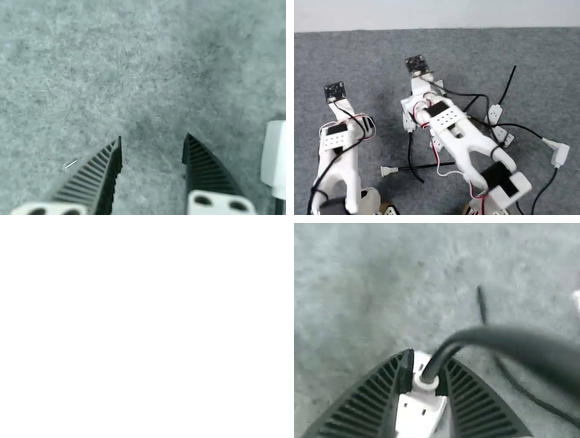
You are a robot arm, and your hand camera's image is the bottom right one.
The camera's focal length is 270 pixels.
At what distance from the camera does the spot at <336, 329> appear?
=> approximately 0.211 m
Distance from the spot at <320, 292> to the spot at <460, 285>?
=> approximately 0.111 m
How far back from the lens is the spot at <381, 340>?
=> approximately 0.204 m
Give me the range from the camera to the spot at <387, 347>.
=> approximately 0.202 m
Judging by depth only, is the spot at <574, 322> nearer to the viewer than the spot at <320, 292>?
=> yes
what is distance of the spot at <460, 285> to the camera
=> approximately 0.205 m
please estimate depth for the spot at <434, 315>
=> approximately 0.203 m
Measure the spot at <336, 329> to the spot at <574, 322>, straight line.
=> approximately 0.172 m
